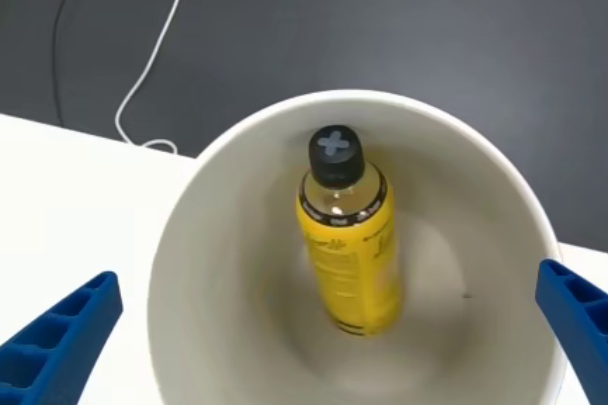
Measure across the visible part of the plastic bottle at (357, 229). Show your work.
Actual size ≈ 5.7 cm
Opposite edges: (302, 236), (393, 226)
Size in pixels = √((393 − 302)² + (236 − 226)²) = 92 px
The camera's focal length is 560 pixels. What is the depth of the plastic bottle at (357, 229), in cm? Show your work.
Depth = focal length × actual size ÷ size in pixels = 560 × 5.7 ÷ 92 = 34.7 cm
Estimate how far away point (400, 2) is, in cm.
133.6
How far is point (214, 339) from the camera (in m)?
0.33
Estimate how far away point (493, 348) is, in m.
0.34
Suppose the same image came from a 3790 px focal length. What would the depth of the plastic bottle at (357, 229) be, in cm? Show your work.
Depth = focal length × actual size ÷ size in pixels = 3790 × 5.7 ÷ 92 = 234.8 cm
